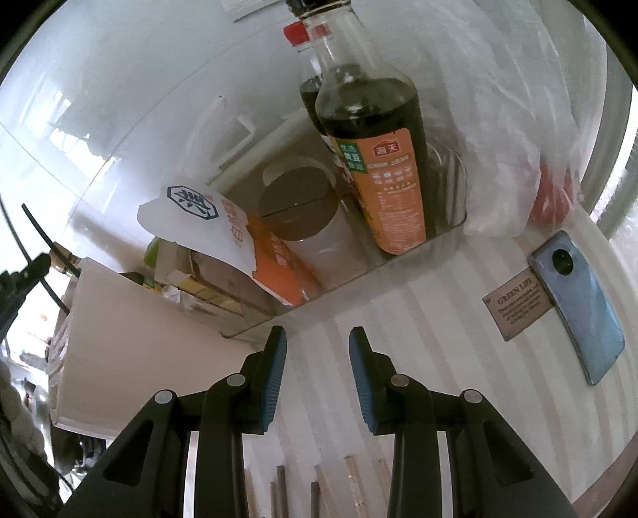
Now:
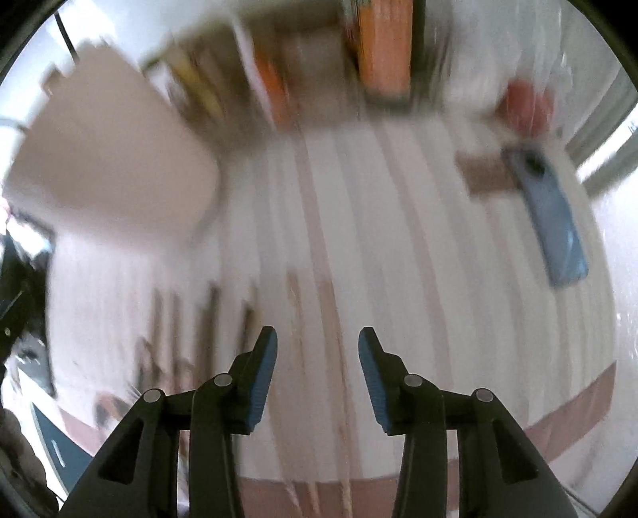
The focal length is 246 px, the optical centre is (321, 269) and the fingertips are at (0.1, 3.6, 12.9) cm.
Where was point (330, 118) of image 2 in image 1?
[353, 290]
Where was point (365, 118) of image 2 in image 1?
[388, 281]
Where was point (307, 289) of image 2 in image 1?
[365, 469]
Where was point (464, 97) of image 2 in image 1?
[486, 224]
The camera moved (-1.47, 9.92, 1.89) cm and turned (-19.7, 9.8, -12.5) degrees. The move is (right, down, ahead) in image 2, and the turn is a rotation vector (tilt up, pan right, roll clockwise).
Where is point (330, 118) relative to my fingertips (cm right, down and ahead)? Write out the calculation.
Same point in image 1: (353, 290)
Lens distortion: too large to triangulate
Depth ≈ 21.9 cm
Right of the camera ≈ 0.9 cm
Down from the camera ≈ -15.6 cm
Offset = (right, down, depth) - fingertips = (0.9, -15.6, 21.9) - (0.1, 3.6, 12.9) = (0.8, -19.2, 9.0) cm
Between the fingers? no
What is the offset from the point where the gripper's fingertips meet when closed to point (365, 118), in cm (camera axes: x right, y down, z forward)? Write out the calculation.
Same point in image 1: (388, 281)
Lens distortion: too large to triangulate
Depth ≈ 22.2 cm
Right of the camera ≈ 4.6 cm
Down from the camera ≈ -16.0 cm
Offset = (right, down, depth) - fingertips = (4.6, -16.0, 22.2) - (0.1, 3.6, 12.9) = (4.5, -19.6, 9.3) cm
Between the fingers? no
